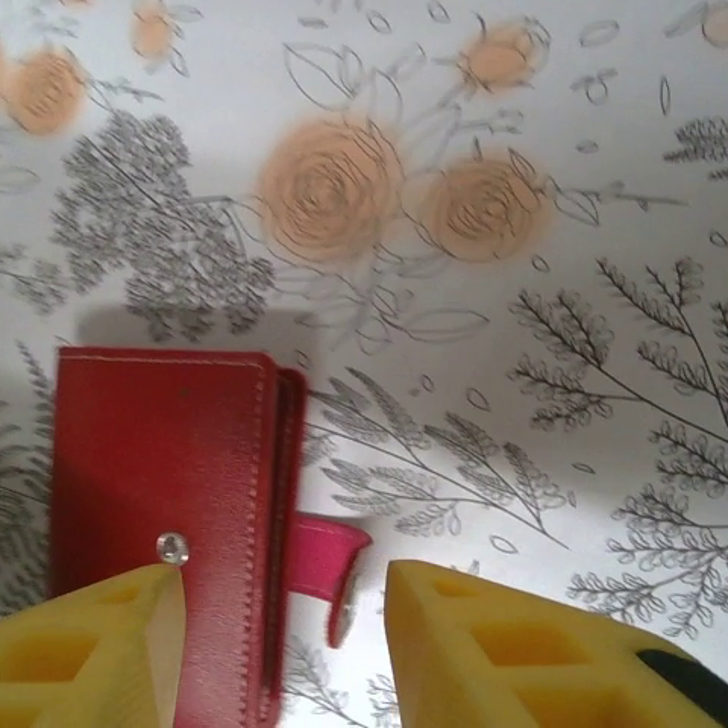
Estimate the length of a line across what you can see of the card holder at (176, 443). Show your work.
True size ≈ 9.1 cm
Edges: (52, 535), (366, 544)
Size in pixels = √((366 − 52)² + (544 − 535)²) = 314 px
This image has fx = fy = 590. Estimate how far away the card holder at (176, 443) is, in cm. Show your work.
Depth = focal length × true size / size in pixels = 590 × 9.1 / 314 = 17.1 cm
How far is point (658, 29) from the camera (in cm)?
13.8
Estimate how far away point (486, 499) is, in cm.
15.0
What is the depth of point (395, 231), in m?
0.158
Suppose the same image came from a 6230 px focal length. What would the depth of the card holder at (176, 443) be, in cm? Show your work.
Depth = focal length × true size / size in pixels = 6230 × 9.1 / 314 = 180.6 cm
